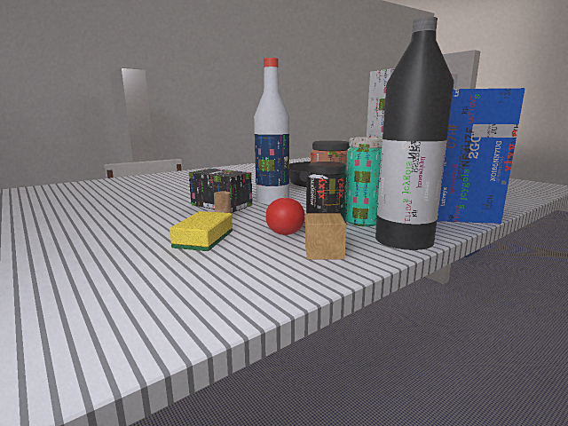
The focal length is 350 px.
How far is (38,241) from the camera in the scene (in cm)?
54.5

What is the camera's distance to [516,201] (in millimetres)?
783

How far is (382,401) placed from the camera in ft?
4.560

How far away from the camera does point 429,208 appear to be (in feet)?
1.608

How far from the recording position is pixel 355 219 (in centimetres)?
60.7

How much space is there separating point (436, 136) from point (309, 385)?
4.313 ft

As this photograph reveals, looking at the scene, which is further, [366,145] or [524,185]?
[524,185]

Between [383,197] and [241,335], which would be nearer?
[241,335]

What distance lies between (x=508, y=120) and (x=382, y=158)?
9.75 inches

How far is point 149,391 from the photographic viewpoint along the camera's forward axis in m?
0.259

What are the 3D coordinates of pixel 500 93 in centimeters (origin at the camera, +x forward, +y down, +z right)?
(56.7, -19.5, 35.3)

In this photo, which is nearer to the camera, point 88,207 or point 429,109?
point 429,109

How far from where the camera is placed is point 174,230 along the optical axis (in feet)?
1.661

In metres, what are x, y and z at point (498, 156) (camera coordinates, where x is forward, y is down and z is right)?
(0.594, -0.096, 0.366)

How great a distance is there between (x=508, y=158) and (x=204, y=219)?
521 millimetres

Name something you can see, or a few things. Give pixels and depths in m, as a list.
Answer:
- box [220, 183]: 0.698 m
- jar [327, 188]: 0.574 m
- cube [325, 237]: 0.464 m

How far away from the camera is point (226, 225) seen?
1.841 feet

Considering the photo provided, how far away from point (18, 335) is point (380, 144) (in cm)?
52.4
